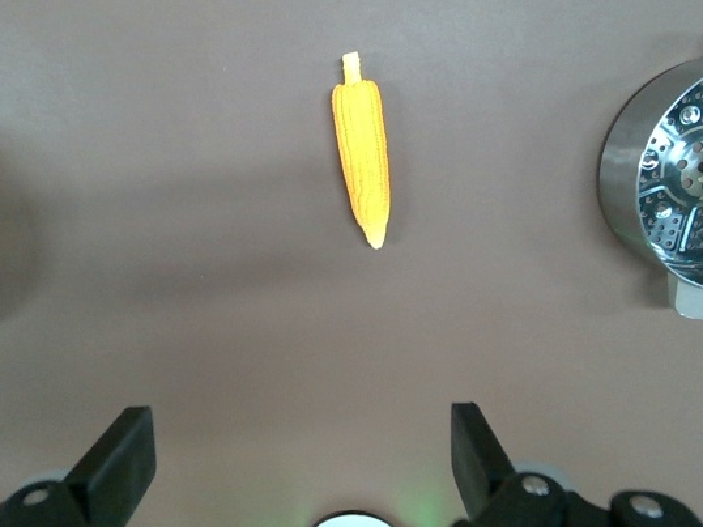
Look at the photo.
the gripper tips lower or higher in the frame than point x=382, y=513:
higher
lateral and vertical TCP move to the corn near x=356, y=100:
right 1.3 inches, up 5.8 inches
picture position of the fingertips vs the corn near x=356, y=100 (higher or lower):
lower
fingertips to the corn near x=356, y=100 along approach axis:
14.6 inches
